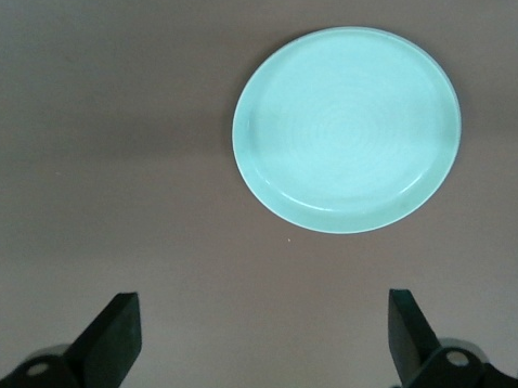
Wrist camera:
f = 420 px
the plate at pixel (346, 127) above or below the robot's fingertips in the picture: above
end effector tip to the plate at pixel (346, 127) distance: 20.8 cm
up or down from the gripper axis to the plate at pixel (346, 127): up
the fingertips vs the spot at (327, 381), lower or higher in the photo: higher
